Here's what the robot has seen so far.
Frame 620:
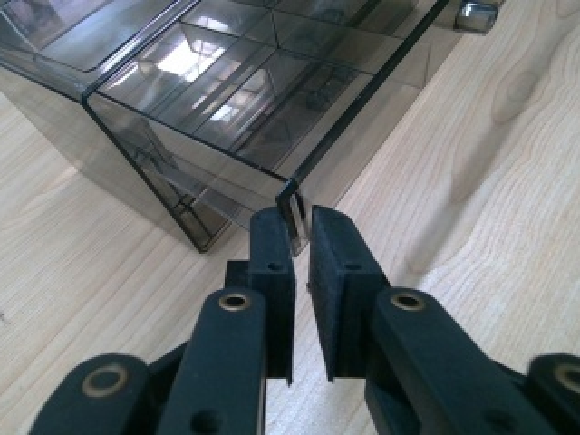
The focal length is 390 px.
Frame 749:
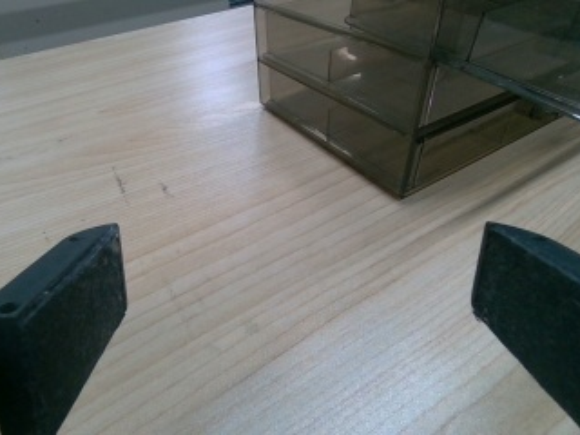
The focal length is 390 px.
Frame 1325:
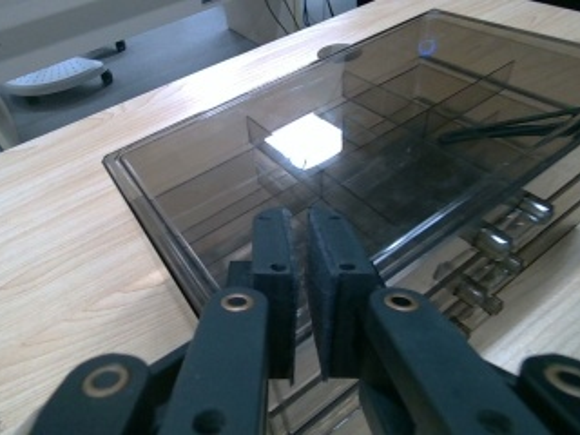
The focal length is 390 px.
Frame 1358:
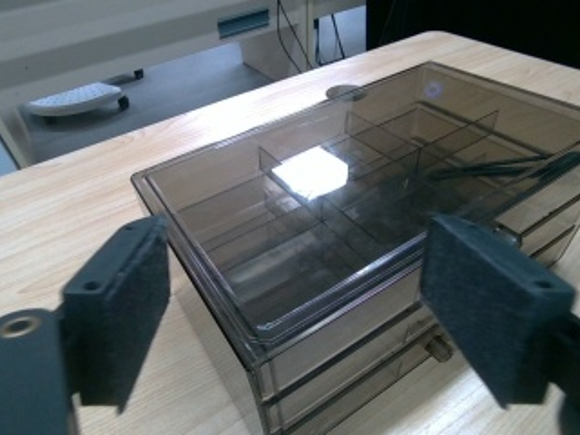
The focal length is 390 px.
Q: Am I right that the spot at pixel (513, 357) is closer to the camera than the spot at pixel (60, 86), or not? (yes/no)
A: yes
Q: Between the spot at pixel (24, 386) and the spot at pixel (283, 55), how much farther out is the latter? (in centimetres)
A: 161.2 centimeters
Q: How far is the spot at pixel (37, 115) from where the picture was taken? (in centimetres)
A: 158.2 centimeters
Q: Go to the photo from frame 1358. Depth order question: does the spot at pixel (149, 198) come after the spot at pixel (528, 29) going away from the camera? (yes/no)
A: no
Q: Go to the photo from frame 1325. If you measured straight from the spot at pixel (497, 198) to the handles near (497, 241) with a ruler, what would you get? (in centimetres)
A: 1.7 centimeters
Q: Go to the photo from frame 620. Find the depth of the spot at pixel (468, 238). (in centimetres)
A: 18.3 centimeters
